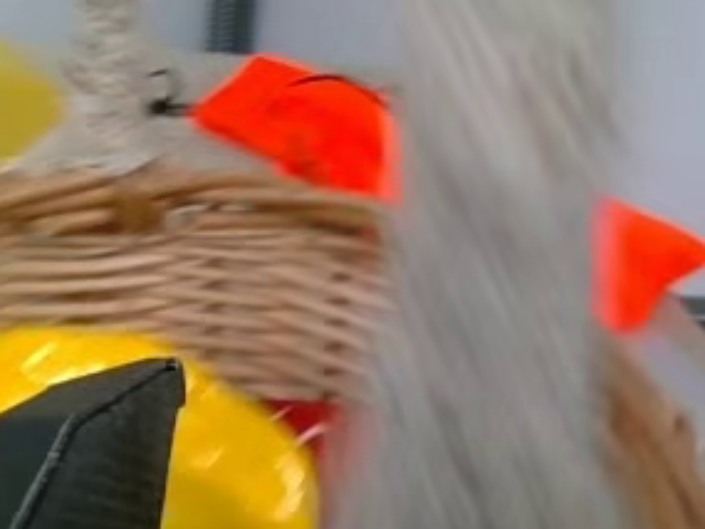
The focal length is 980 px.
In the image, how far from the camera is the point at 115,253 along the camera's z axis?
0.244 meters

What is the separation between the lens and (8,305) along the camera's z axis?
22.9cm

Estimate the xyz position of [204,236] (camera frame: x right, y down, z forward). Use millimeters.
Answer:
(-38, -7, 252)

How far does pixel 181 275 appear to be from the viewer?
248 millimetres

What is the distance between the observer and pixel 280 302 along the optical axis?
0.254 m

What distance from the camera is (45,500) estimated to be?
0.222 feet

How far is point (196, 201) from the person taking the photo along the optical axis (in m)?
0.251

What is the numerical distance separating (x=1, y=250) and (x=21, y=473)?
17.2 cm

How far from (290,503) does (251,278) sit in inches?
3.02

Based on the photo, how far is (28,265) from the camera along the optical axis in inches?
9.17

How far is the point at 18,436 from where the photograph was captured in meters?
0.074

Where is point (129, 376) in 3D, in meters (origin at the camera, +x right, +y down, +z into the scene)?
(-0.021, 0.011, 0.092)

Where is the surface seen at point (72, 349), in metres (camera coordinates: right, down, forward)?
(-0.056, 0.017, 0.199)

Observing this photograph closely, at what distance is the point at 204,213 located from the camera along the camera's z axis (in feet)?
0.826
